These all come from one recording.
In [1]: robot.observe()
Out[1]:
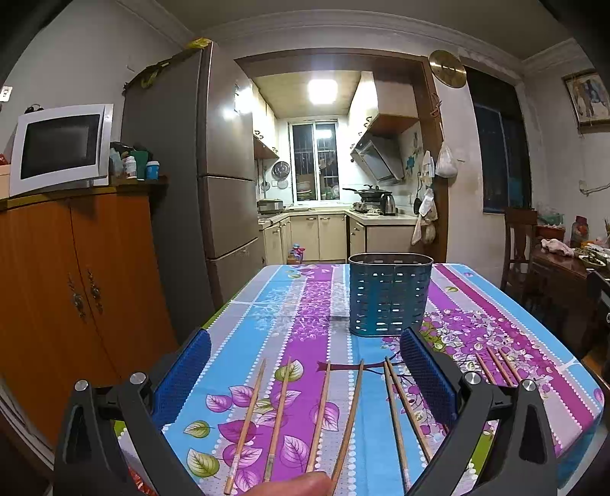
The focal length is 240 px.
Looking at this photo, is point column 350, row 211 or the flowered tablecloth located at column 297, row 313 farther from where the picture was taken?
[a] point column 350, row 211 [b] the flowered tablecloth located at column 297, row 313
[a]
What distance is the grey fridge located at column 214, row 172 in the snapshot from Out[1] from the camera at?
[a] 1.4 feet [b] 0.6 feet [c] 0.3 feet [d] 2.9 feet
[d]
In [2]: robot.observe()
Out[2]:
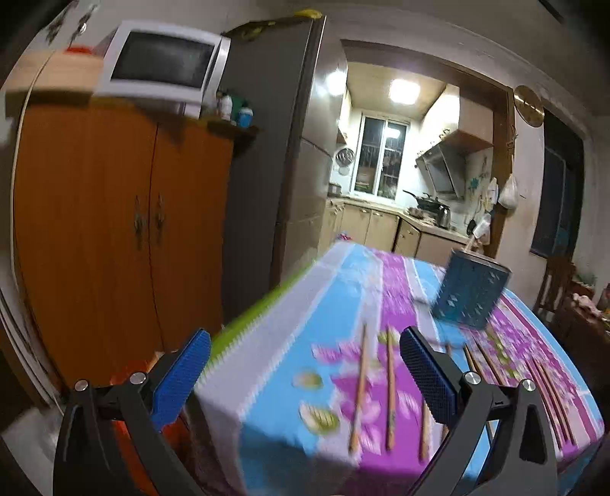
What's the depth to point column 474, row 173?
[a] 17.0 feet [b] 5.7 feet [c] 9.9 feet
[b]
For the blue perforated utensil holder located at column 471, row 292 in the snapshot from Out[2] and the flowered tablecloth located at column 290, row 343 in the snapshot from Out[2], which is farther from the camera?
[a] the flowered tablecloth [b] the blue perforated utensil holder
[b]
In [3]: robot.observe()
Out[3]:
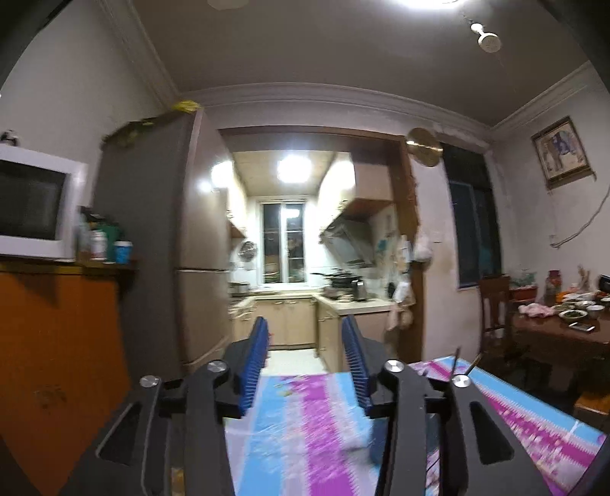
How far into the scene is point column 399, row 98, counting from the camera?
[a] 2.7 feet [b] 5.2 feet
[b]
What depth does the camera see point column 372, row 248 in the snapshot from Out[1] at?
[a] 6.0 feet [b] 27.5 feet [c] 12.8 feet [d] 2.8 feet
[a]
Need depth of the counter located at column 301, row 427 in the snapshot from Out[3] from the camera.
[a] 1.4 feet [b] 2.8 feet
[a]
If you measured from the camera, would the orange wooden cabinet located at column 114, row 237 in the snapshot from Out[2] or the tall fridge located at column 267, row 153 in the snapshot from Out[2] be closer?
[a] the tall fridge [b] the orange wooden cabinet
[b]
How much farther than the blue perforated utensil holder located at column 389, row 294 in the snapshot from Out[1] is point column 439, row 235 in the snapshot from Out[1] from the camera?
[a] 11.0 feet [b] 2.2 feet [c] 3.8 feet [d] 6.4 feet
[c]
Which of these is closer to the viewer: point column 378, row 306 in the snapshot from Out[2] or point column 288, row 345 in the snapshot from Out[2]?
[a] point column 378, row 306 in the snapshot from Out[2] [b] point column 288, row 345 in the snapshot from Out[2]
[b]
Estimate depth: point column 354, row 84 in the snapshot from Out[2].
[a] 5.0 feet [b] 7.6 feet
[b]
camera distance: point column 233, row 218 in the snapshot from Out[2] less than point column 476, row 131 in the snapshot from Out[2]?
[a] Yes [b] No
[a]
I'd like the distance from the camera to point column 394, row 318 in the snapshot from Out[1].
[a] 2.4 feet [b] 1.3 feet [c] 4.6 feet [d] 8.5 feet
[b]
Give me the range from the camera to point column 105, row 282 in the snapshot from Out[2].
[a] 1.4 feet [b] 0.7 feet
[a]
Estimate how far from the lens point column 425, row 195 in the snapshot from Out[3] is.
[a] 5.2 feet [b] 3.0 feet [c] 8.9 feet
[a]
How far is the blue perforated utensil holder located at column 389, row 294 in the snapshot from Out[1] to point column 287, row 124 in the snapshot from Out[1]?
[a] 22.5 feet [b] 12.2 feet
[b]
